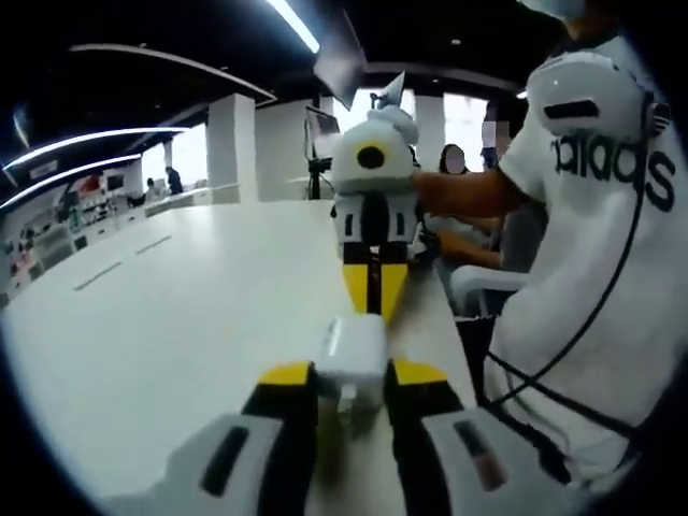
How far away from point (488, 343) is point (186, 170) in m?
6.252

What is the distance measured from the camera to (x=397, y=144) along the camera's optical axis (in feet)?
0.587

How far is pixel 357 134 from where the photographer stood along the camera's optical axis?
6.96 inches

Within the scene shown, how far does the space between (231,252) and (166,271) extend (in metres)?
0.118

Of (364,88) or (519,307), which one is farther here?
(364,88)

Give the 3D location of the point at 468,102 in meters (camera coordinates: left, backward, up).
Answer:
(-2.461, -3.341, 3.164)

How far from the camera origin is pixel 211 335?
15.5 cm

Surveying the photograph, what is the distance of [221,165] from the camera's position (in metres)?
3.689

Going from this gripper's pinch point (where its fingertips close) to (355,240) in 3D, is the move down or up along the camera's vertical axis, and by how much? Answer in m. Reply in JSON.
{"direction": "up", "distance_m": 0.065}

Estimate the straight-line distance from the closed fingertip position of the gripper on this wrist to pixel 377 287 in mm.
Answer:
64

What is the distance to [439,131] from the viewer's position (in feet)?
12.357

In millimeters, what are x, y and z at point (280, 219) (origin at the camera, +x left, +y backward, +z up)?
(166, -533, 92)

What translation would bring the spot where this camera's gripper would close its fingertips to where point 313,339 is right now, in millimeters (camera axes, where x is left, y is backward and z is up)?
(23, -36, -10)

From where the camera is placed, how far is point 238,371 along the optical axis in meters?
0.125

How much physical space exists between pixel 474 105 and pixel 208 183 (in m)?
5.738

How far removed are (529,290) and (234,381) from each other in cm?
35.5

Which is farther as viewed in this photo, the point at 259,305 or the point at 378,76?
the point at 378,76

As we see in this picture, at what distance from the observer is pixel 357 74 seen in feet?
3.060

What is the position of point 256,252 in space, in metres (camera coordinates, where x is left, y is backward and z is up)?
(0.141, -0.330, 0.008)

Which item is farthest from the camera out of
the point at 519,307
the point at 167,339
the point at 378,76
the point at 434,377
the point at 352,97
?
the point at 378,76

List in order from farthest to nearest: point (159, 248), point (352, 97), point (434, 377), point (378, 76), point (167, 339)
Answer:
point (378, 76) → point (352, 97) → point (159, 248) → point (167, 339) → point (434, 377)

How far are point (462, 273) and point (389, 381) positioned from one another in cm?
40.8

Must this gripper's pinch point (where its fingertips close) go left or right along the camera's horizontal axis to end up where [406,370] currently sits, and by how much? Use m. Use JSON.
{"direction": "right", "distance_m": 0.030}

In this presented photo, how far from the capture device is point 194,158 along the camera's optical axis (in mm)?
4156

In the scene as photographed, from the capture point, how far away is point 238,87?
3059 mm

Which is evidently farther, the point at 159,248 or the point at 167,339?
the point at 159,248

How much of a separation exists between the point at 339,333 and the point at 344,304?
9.1 cm
